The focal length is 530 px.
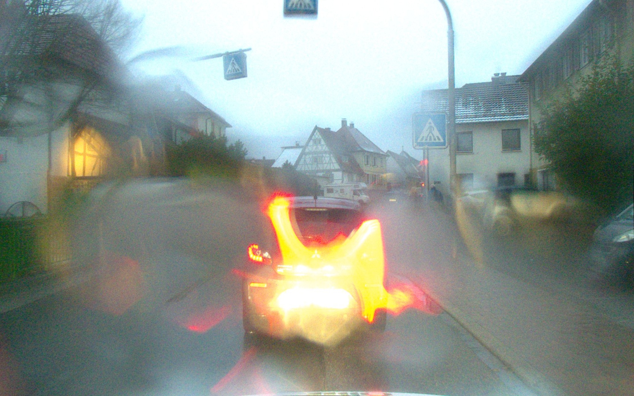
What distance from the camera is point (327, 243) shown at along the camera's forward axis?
18.1ft

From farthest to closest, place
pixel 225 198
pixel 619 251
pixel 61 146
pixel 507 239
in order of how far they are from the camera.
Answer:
1. pixel 225 198
2. pixel 61 146
3. pixel 507 239
4. pixel 619 251

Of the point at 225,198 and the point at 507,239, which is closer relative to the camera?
the point at 507,239

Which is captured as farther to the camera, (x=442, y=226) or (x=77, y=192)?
(x=77, y=192)

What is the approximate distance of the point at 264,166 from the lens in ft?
114

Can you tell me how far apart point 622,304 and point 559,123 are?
9.53 metres

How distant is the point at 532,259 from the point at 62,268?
30.9 feet

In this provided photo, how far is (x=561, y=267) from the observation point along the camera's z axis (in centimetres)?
1001

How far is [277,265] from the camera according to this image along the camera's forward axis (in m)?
5.52

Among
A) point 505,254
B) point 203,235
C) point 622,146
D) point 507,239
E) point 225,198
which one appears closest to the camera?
point 505,254

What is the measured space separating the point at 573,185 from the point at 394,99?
587 centimetres

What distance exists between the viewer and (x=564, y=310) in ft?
21.8

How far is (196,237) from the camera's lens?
1850 cm

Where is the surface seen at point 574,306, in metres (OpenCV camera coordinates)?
(3.22, 1.36, 6.79)

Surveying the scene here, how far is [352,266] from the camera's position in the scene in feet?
18.1

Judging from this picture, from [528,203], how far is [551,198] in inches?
28.6

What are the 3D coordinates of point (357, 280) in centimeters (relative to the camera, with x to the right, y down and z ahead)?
(37, 85, 549)

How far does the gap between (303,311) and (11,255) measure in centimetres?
607

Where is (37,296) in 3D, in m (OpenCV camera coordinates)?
(-4.24, 1.44, 7.94)

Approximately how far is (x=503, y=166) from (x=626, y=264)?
29.5 metres

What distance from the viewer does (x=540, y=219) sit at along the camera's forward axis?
16.7 meters

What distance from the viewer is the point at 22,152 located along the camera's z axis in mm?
23830

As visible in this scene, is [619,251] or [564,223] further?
[564,223]
